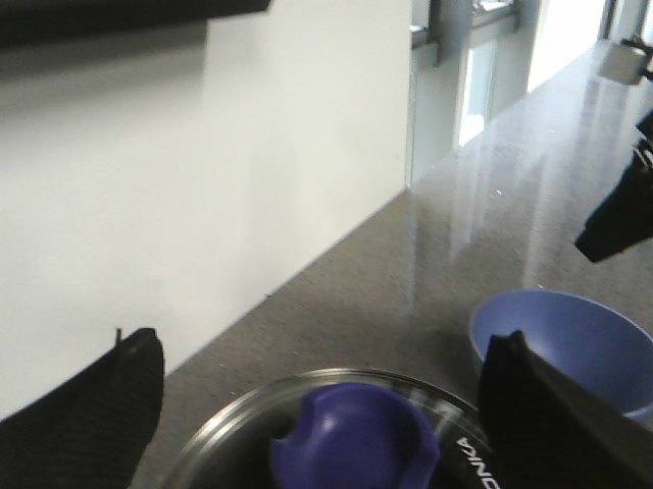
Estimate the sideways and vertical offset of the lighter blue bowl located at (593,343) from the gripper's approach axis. Move 23.4 centimetres right and 17.8 centimetres down.
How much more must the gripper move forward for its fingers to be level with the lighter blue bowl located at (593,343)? Around 27.4 centimetres forward.
